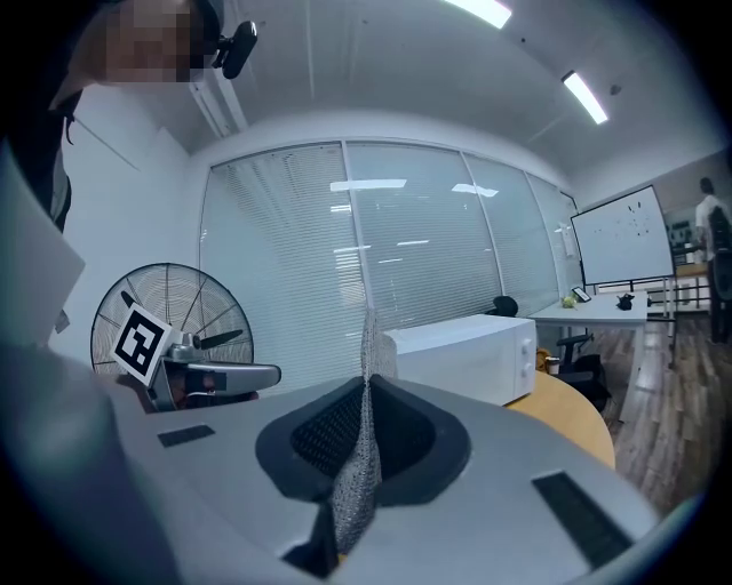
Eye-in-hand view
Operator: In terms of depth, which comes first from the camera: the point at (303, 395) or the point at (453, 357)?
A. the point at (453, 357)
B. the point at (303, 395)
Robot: B
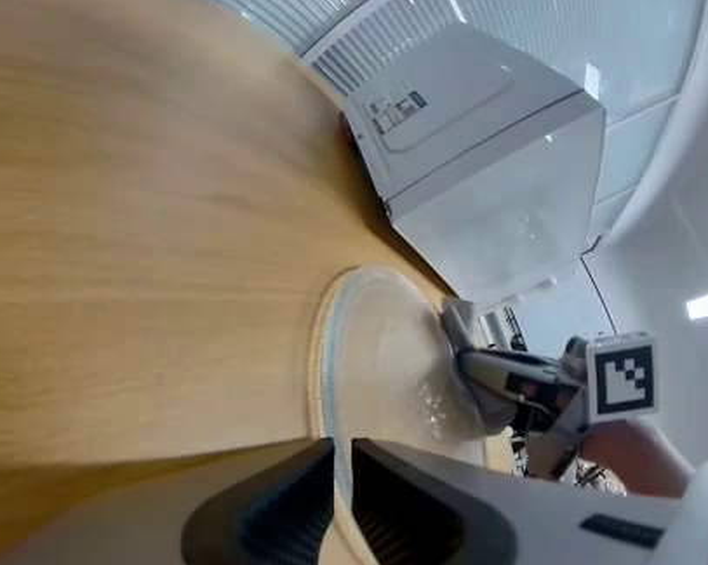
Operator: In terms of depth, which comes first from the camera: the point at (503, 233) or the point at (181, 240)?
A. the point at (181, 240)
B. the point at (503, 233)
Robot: A
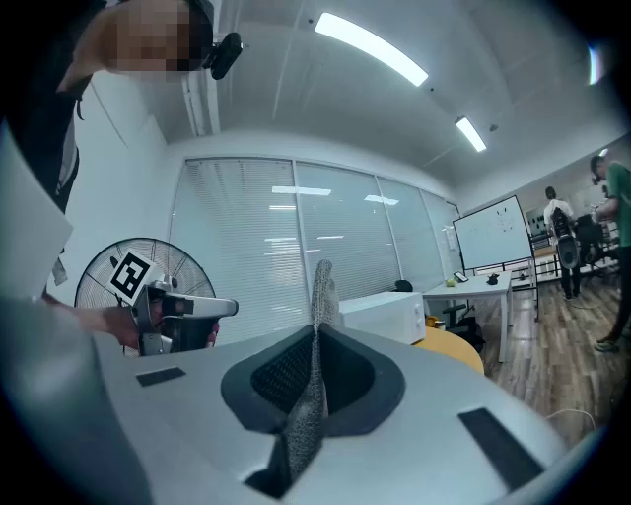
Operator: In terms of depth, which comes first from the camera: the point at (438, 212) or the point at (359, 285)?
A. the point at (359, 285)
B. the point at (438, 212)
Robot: A
